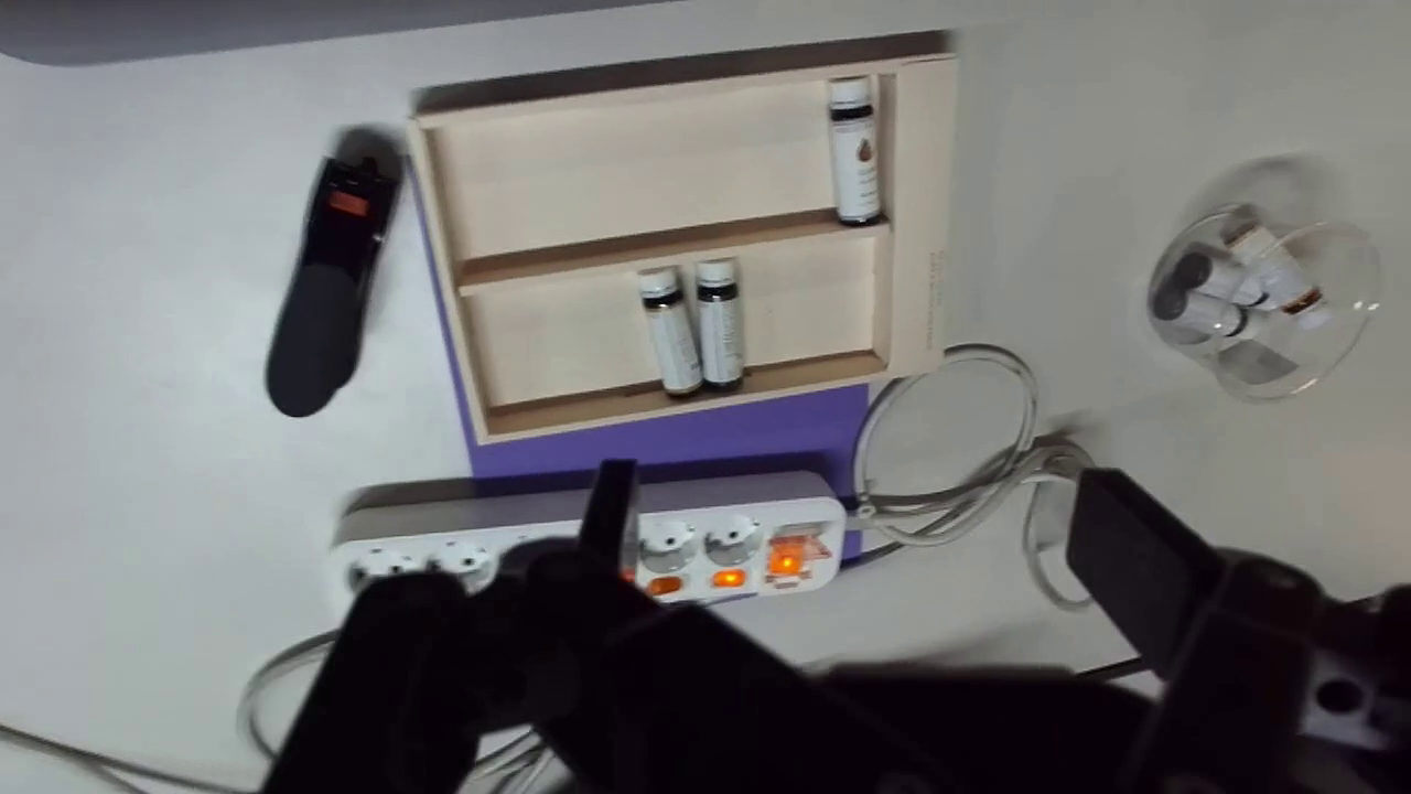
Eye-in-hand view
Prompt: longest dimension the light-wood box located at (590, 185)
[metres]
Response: 0.282 m.

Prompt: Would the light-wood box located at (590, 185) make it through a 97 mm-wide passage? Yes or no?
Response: No.

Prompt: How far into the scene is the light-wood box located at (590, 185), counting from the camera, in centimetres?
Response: 43.5 cm.

